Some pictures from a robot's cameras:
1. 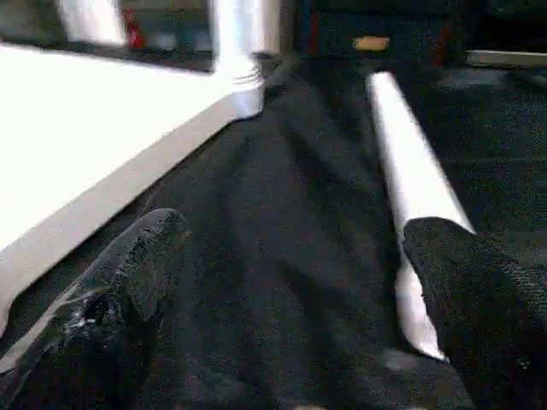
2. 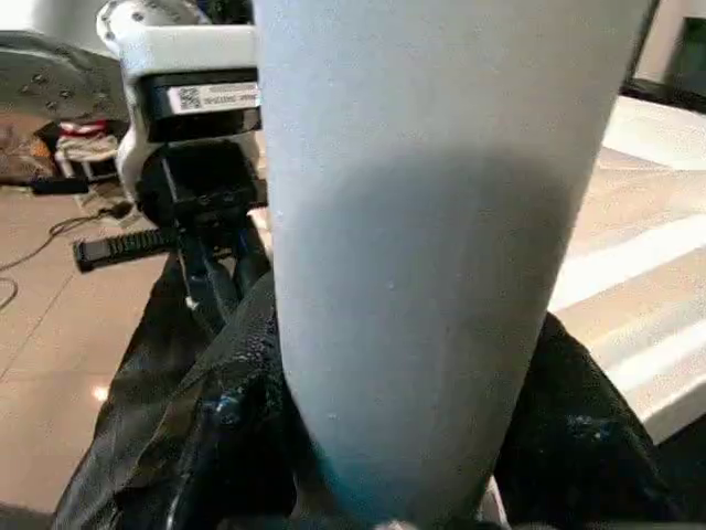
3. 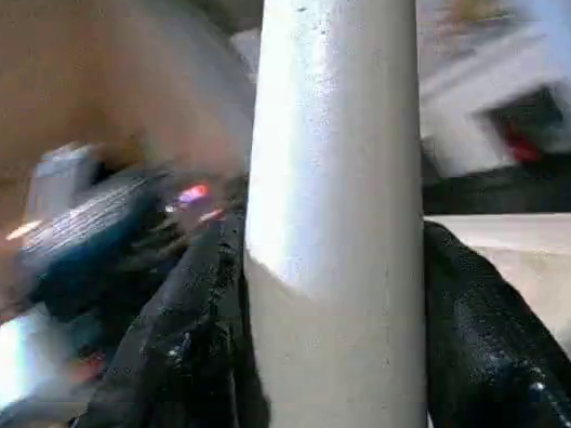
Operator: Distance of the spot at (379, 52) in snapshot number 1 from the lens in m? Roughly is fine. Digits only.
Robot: 0.62
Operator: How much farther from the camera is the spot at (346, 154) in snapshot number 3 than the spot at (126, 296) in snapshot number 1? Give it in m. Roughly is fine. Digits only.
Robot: 0.02
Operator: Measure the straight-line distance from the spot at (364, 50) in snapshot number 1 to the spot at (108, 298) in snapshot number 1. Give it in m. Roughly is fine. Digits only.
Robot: 0.68
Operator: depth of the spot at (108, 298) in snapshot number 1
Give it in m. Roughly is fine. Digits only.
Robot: 0.06
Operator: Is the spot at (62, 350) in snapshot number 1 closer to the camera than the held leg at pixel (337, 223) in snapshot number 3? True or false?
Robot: True.
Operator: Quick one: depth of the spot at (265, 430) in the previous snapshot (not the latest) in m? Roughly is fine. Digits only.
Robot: 0.07
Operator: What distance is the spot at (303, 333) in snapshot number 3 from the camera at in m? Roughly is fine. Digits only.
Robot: 0.08
